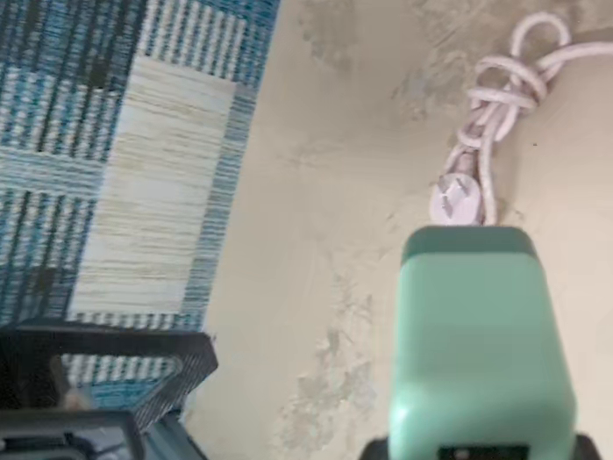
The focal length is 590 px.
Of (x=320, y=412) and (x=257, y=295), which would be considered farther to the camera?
(x=257, y=295)

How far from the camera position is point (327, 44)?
1.806 ft

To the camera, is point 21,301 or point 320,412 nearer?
point 320,412

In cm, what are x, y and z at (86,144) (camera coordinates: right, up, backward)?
(-20.5, 8.5, -66.5)

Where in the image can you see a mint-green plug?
(476, 415)

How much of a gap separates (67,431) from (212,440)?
17.90 inches

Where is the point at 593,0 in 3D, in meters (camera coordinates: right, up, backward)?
(0.168, 0.127, -0.311)

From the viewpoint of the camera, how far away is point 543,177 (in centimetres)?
33.3

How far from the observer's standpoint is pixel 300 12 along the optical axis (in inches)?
23.50

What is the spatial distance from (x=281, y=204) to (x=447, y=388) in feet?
1.663

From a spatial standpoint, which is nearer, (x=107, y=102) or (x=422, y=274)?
(x=422, y=274)

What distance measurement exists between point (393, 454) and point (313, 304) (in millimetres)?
439

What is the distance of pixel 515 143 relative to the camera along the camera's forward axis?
353 mm

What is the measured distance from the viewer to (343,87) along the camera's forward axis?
51.9 centimetres

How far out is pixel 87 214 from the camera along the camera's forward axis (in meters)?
0.682

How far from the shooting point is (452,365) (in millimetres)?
83

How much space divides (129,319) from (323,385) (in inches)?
11.96

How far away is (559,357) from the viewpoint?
8.0 centimetres
